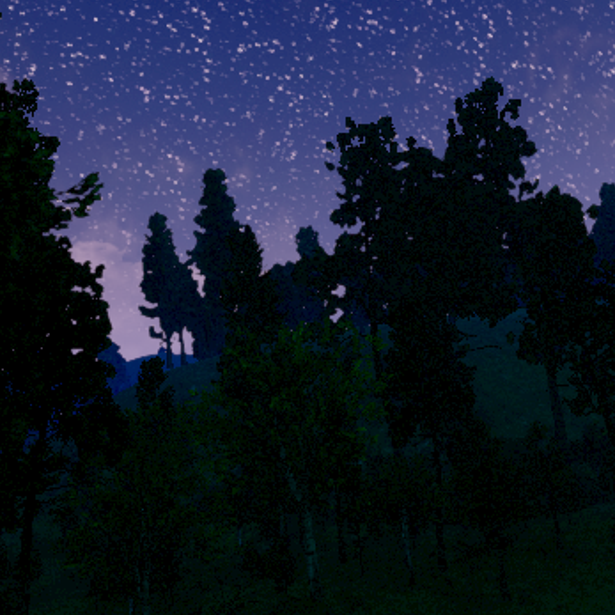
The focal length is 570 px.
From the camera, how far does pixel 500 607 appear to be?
43943 mm

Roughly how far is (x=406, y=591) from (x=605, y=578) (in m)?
16.8

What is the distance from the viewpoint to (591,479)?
69.9 m

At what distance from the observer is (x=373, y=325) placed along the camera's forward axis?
72343mm

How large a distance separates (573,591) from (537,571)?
14.3 ft

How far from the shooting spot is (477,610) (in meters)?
43.8

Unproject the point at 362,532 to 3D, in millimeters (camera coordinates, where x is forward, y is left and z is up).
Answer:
(71213, -7554, -27250)

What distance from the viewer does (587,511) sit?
63.0m

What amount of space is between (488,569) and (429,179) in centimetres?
4756

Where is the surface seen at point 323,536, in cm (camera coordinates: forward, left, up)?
(7214, -285, -2771)

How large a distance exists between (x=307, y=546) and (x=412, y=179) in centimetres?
4769

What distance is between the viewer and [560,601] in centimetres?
4332

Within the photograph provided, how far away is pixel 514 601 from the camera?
44357 mm

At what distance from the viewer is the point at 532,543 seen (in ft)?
176

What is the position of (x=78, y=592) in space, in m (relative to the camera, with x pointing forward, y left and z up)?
(70.57, 24.39, -31.44)

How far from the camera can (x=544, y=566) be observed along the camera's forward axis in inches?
1951
